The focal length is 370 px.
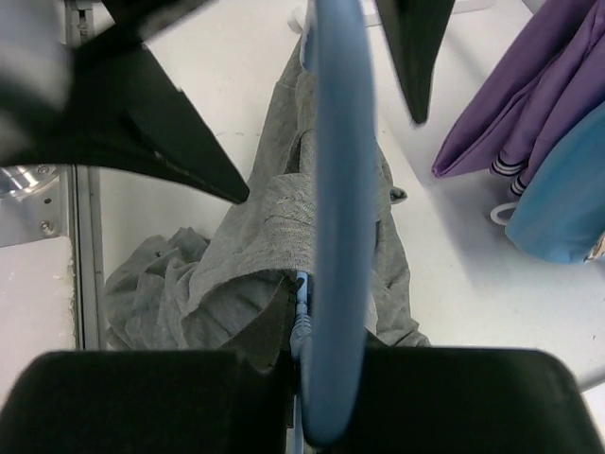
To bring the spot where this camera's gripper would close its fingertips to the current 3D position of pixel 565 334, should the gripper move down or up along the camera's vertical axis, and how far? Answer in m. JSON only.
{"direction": "down", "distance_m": 0.079}

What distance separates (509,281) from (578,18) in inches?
9.37

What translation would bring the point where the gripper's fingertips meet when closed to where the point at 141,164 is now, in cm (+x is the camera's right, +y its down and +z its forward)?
(-5.6, -4.6, -1.9)

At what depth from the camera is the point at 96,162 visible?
0.390 feet

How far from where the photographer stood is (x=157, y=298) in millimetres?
280

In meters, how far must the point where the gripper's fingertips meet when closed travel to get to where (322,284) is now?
0.10

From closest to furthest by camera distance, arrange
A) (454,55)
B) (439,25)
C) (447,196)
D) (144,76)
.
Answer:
(439,25) → (144,76) → (447,196) → (454,55)

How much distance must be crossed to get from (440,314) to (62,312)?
0.33 m

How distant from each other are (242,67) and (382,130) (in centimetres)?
19.6

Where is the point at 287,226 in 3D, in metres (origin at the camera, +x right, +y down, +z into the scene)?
(-0.008, -0.001, 0.146)

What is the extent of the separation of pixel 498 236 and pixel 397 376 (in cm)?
42.2

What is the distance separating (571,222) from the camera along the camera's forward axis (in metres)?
0.28

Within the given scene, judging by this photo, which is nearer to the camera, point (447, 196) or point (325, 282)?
point (325, 282)

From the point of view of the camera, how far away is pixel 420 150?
0.45 m

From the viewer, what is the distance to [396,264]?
1.125ft

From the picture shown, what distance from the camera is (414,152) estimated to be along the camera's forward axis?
0.45 meters

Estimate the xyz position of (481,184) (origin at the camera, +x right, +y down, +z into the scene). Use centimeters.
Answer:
(20.5, -5.3, 43.5)

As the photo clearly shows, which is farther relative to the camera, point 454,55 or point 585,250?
point 454,55

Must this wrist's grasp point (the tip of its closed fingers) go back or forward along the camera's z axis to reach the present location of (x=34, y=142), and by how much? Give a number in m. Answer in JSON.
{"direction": "back", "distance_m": 0.057}

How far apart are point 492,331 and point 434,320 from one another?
0.06 metres

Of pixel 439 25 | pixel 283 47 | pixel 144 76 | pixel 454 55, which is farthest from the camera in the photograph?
pixel 454 55

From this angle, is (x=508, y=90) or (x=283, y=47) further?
(x=283, y=47)

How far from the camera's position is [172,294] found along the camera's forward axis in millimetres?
271

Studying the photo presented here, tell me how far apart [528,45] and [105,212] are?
381 mm

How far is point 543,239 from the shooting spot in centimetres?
29.6

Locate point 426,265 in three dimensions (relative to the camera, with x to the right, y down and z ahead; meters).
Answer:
(0.121, 0.036, 0.374)

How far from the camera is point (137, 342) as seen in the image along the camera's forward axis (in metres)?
0.28
